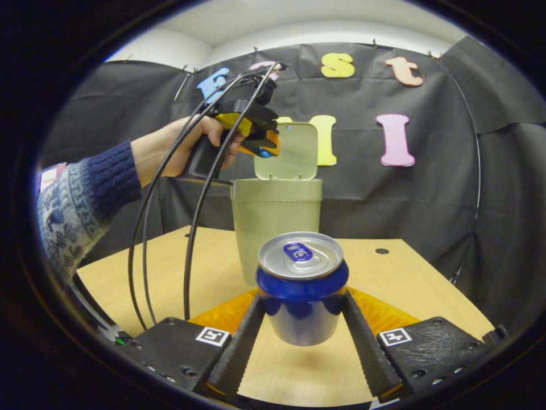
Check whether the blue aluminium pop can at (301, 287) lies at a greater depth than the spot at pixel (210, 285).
no

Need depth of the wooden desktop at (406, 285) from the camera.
about 33.8 cm

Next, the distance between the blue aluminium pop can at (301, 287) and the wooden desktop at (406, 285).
about 45.6 cm

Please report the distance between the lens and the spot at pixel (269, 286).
about 9.9 cm

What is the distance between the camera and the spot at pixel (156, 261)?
about 53.0 cm

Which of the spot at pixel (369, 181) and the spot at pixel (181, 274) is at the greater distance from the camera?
the spot at pixel (369, 181)

